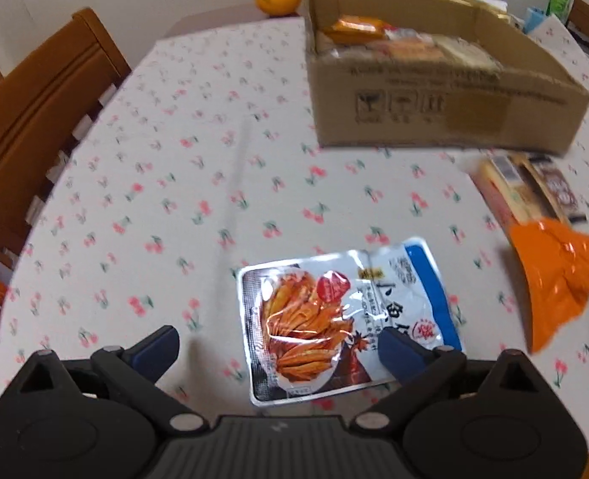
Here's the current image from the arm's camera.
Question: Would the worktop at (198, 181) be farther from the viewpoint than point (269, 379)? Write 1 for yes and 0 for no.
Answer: 1

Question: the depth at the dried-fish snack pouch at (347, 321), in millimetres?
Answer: ~163 mm.

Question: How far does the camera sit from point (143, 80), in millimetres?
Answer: ~360 mm.

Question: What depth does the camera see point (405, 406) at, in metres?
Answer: ~0.06 m.

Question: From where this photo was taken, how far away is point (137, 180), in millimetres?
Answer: ~244 mm.

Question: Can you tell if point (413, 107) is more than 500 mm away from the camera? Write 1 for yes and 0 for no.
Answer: 0

